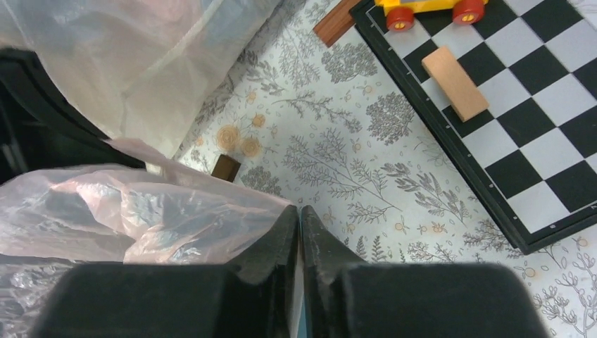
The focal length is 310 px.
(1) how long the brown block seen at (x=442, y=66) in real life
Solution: 0.075 m
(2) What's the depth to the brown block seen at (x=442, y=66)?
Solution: 0.300 m
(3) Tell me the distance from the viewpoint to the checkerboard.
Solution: 0.285 m
